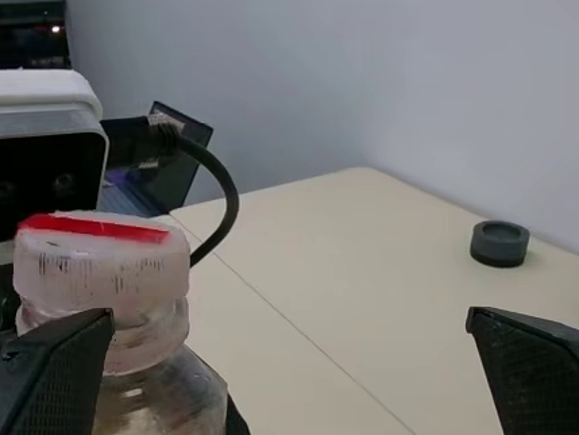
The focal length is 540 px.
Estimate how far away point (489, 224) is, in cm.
63.7
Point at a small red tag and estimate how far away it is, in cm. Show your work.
Position in the image: (42, 220)
Edges: (25, 220), (166, 235)
Span in pixels = sqrt((166 - 25)**2 + (235 - 220)**2) = 142 px
Real span ~ 3.4 cm
Distance from the camera = focal length * real span / span in pixels = 540 * 3.4 / 142 = 12.9 cm
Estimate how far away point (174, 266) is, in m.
0.121
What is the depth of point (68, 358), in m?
0.079
